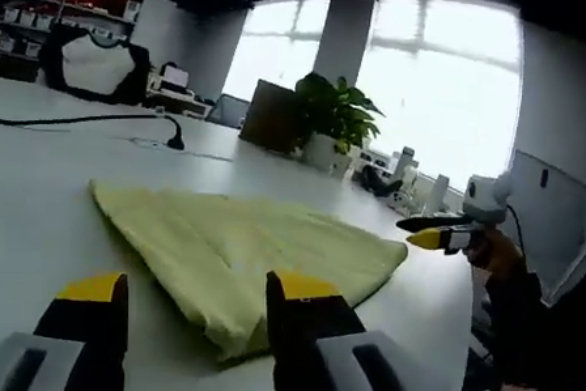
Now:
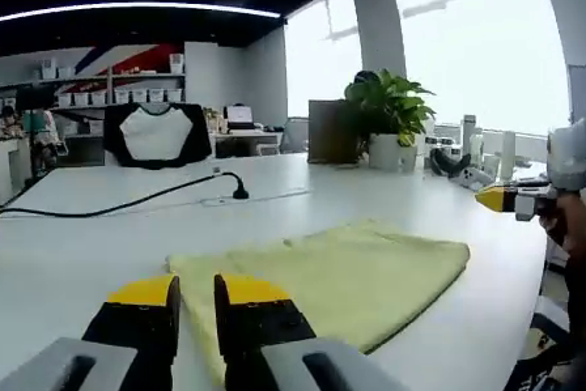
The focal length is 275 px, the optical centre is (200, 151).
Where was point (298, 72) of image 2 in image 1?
[245, 56]
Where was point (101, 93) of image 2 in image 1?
[48, 18]
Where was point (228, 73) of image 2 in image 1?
[176, 35]
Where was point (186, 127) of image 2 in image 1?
[127, 67]
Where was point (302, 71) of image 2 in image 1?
[250, 56]
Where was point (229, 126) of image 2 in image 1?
[162, 84]
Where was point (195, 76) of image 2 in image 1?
[144, 28]
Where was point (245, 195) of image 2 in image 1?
[180, 145]
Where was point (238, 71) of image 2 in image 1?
[187, 36]
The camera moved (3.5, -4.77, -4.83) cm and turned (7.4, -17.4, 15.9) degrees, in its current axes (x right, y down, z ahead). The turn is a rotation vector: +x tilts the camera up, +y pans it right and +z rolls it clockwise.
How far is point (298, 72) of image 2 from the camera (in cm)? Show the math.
Same point in image 1: (245, 56)
Lens distortion: too large to triangulate
Depth ≈ 408.2 cm
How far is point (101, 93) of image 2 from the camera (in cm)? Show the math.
Same point in image 1: (48, 18)
Lens distortion: too large to triangulate
Depth ≈ 492.1 cm
